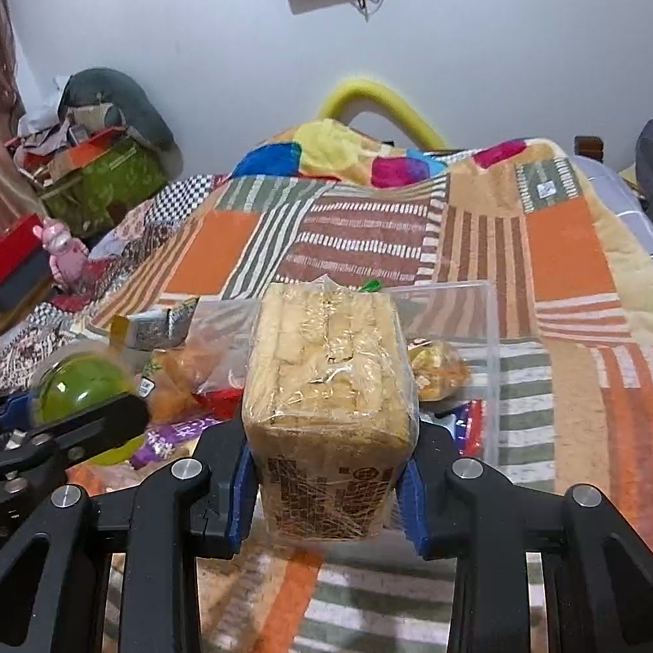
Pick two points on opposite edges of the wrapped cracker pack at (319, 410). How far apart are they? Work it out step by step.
Physical size ≈ 3.8 cm
Edges: (241, 412), (416, 408)
Size in pixels = sqrt((416 - 241)^2 + (412 - 408)^2) = 175 px
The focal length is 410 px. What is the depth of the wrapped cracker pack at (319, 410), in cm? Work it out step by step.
Distance from the camera = focal length * physical size / size in pixels = 410 * 3.8 / 175 = 8.9 cm
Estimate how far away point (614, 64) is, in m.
0.974
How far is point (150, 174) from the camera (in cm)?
168.3
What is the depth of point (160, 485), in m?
0.071
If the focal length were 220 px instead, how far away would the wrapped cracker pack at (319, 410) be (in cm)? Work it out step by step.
Distance from the camera = focal length * physical size / size in pixels = 220 * 3.8 / 175 = 4.8 cm
